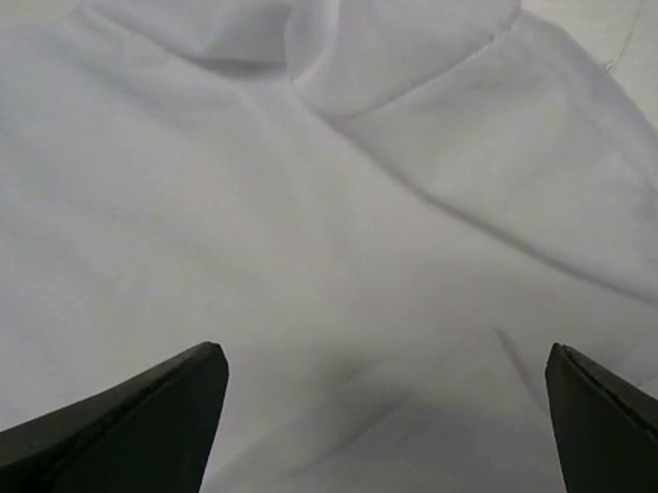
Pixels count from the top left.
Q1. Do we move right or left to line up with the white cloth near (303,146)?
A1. Left

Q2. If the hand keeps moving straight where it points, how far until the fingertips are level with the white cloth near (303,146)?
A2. 9.3 centimeters

